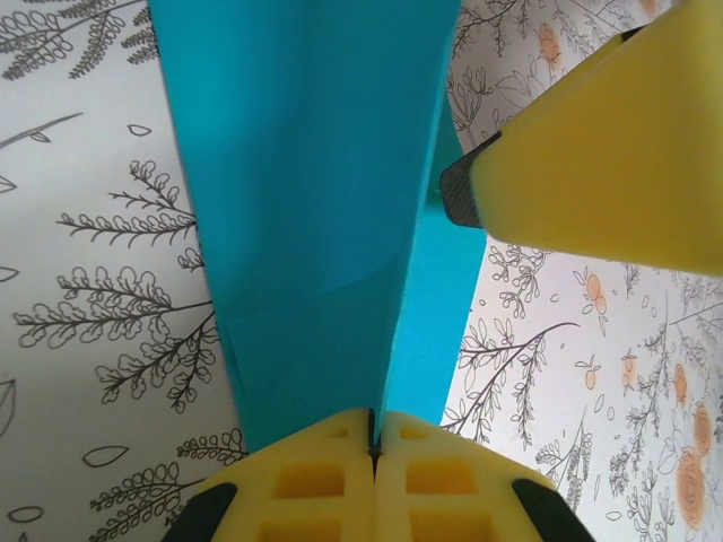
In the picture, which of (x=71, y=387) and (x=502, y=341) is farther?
(x=502, y=341)

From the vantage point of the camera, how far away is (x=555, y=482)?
0.165 metres

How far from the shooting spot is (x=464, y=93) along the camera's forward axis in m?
0.163

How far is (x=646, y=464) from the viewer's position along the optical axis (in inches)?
8.36

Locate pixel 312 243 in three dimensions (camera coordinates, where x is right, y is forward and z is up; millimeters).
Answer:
(-14, 114, 7)

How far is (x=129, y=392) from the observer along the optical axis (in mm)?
84

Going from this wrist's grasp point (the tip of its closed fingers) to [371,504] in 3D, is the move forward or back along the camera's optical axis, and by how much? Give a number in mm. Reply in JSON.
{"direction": "back", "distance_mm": 34}

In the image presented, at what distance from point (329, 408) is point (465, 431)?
54 mm

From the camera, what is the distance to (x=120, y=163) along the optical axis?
8.9cm

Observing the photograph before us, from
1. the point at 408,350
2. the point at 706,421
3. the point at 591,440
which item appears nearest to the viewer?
the point at 408,350

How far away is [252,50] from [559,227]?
3.42 inches

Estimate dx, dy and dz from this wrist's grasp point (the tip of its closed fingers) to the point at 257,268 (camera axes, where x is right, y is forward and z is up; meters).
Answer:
(-0.027, 0.010, 0.035)

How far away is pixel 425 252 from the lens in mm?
138

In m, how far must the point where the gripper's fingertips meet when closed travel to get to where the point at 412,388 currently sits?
0.035

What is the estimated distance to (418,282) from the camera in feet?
0.443

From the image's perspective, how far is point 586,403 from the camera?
0.186m

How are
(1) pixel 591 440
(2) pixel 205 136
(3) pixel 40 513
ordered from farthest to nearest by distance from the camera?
(1) pixel 591 440, (2) pixel 205 136, (3) pixel 40 513

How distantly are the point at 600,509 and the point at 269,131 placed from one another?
19.5cm

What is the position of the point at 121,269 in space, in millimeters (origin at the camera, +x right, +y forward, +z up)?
(-48, 86, 0)

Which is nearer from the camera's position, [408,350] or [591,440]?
[408,350]

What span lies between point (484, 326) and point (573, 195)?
94 millimetres

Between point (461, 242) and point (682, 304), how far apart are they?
0.212 metres

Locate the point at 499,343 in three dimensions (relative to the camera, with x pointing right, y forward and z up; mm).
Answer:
(48, 156, -26)

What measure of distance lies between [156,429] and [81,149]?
5.7 cm

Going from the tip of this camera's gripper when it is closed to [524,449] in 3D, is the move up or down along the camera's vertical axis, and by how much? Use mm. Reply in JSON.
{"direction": "down", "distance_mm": 29}

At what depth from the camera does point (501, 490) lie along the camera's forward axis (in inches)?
2.39

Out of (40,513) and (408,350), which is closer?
(40,513)
